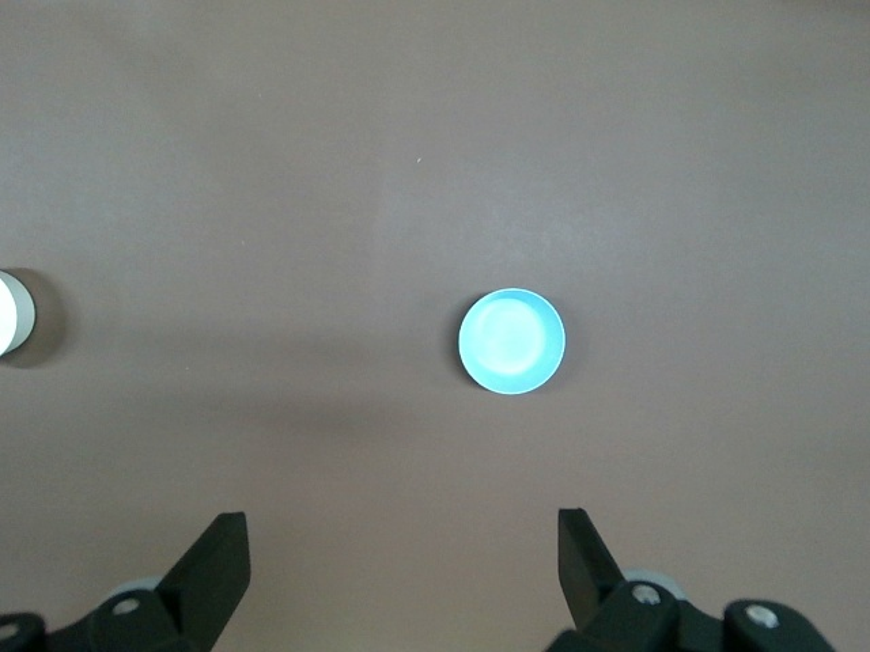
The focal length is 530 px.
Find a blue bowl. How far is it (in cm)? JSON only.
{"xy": [511, 332], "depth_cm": 62.9}
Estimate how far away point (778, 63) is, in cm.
60.9
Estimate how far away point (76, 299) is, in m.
0.62
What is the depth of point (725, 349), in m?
0.64
